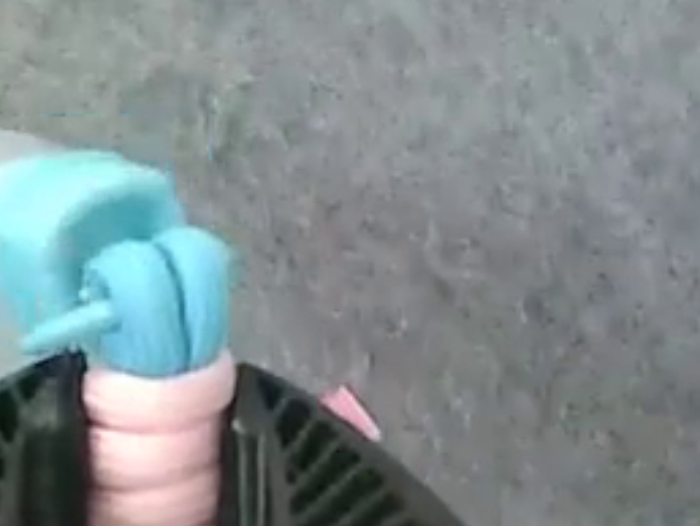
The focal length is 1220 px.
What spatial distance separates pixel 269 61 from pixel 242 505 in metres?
0.250

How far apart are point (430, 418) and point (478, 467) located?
0.064 feet

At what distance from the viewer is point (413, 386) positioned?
1.153 ft

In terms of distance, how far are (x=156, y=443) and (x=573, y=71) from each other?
0.289 m

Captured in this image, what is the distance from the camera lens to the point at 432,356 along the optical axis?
1.165 ft

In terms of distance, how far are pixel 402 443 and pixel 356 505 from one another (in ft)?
0.796

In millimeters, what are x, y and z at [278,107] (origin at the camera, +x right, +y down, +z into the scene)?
(-21, -46, 354)

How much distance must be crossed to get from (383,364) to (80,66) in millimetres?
121

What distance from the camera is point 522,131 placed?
37.7cm

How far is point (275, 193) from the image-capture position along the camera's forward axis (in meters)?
0.349

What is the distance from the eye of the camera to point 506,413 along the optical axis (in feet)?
1.176

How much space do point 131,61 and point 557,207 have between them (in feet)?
0.443

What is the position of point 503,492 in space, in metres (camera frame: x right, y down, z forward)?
(0.043, 0.064, 0.354)

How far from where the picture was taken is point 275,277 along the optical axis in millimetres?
345

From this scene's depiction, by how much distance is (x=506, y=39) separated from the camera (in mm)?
381

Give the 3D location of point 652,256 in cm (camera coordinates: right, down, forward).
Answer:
(9.1, -0.2, 38.2)

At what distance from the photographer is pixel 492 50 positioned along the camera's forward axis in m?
0.379

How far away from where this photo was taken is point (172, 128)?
0.343 m
